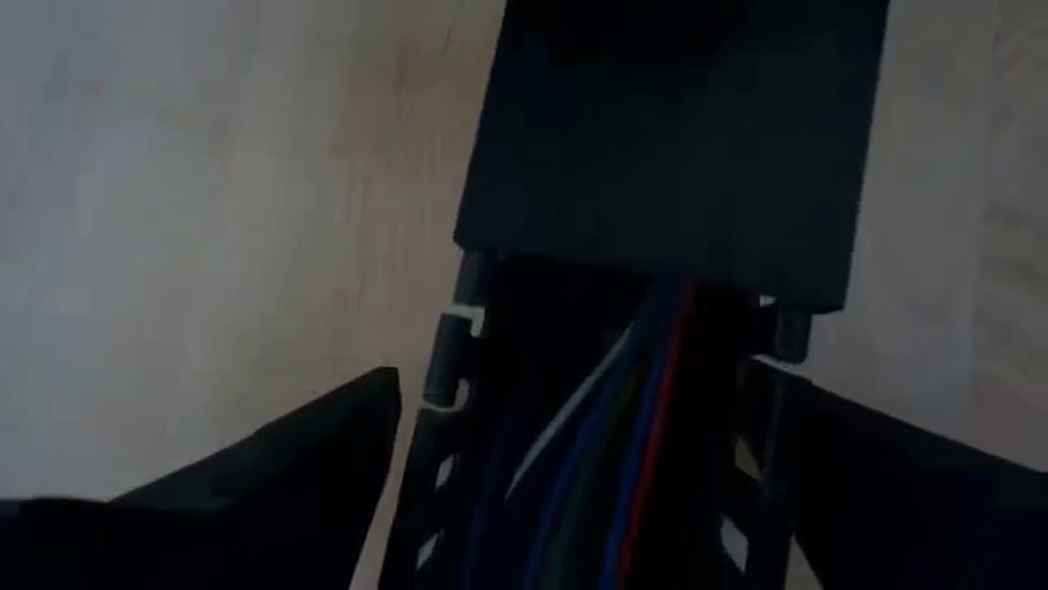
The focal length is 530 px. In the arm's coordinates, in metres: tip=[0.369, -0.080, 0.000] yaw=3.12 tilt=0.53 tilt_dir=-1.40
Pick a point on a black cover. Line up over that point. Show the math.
Black cover: pixel (672, 149)
Going straight down, the gripper lands at: (577, 392)
Offset right in the picture ≈ 0.016 m
Offset up in the picture ≈ 0.036 m
Picture right, in the arm's axes = (cos(yaw), sin(yaw)) = (cos(3.12), sin(3.12)) = (-1.000, 0.022)
Picture up, in the arm's axes = (-sin(yaw), cos(yaw)) = (-0.022, -1.000)
Move = offset right * picture right + offset up * picture up = 0.016 * (-1.000, 0.022) + 0.036 * (-0.022, -1.000) = (-0.017, -0.036) m
New position = tip + move = (0.369, -0.080) + (-0.017, -0.036) = (0.352, -0.116) m
Length of the move = sqrt((-0.017)^2 + (-0.036)^2) = 0.040 m
Lined up before the move (within 0.02 m)? 0.040 >= 0.02, so no
